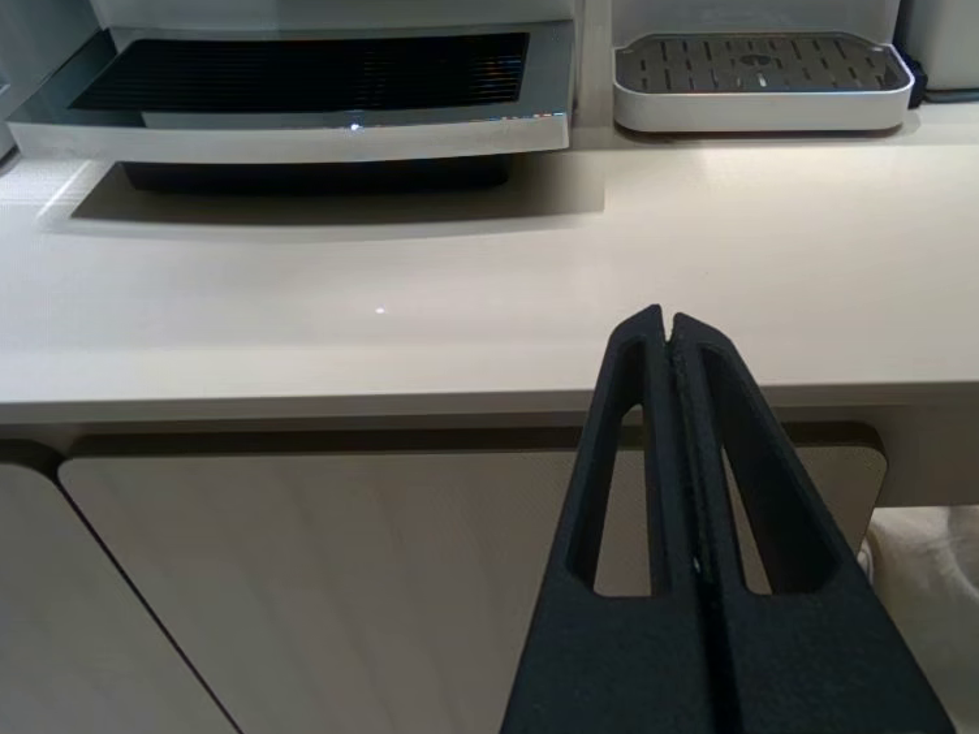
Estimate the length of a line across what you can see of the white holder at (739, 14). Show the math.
True size ≈ 18.8 cm
Edges: (613, 14), (896, 14)
Size in pixels = 896 - 613 = 283 px
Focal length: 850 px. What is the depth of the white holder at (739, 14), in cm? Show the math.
Depth = focal length * true size / size in pixels = 850 * 18.8 / 283 = 56.5 cm
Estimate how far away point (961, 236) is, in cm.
45.8
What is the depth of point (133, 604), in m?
0.484
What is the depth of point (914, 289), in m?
0.424
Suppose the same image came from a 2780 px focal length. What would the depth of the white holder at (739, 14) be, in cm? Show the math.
Depth = focal length * true size / size in pixels = 2780 * 18.8 / 283 = 184.7 cm
